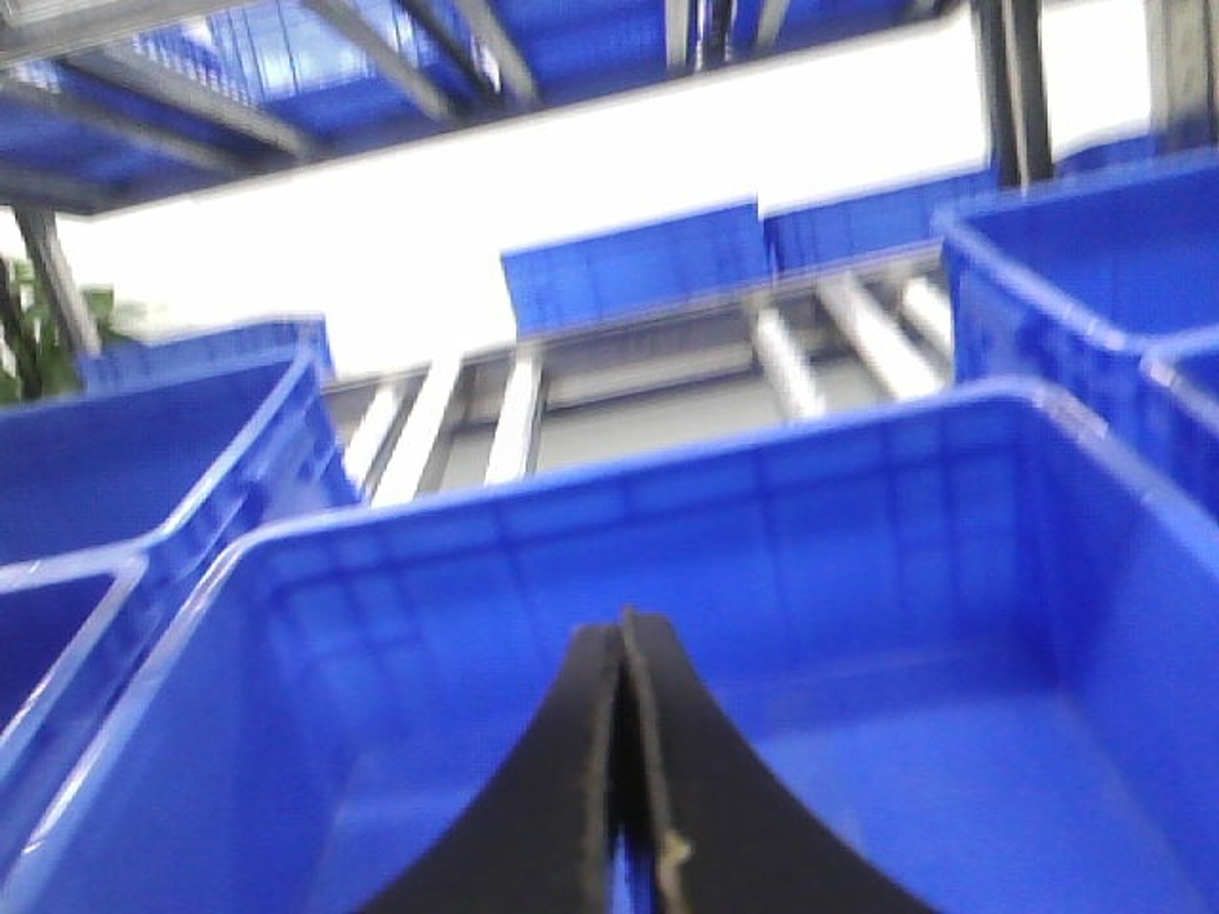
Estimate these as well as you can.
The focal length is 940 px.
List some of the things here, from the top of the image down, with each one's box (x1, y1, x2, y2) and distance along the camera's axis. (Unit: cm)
1. blue plastic bin: [945, 154, 1219, 453]; 77.7 cm
2. blue plastic bin: [764, 169, 998, 274]; 183.2 cm
3. blue plastic bin: [501, 202, 769, 335]; 152.7 cm
4. blue plastic bin: [1141, 328, 1219, 516]; 43.9 cm
5. blue plastic bin: [0, 354, 356, 598]; 84.8 cm
6. blue plastic bin: [0, 381, 1219, 914]; 52.9 cm
7. blue plastic bin: [0, 556, 160, 876]; 52.9 cm

